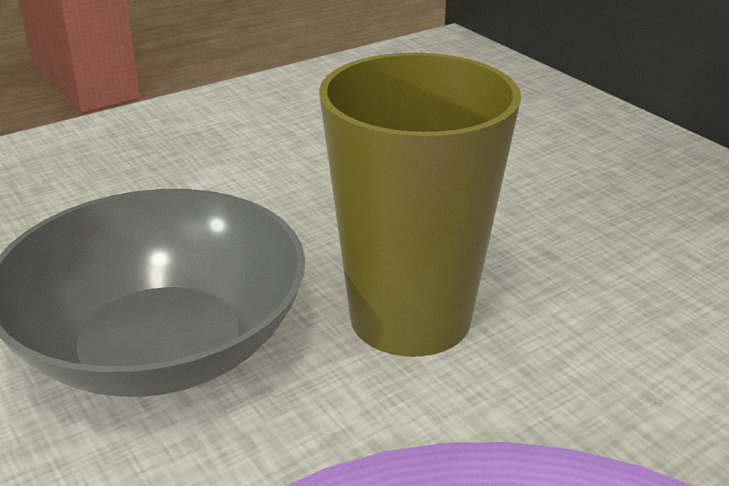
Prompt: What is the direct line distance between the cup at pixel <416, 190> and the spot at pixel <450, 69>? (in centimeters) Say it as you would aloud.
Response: Seven centimetres.

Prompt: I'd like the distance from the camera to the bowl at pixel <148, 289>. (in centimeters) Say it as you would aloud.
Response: Forty-one centimetres.

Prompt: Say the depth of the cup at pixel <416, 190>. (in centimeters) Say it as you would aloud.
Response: Thirty-three centimetres.

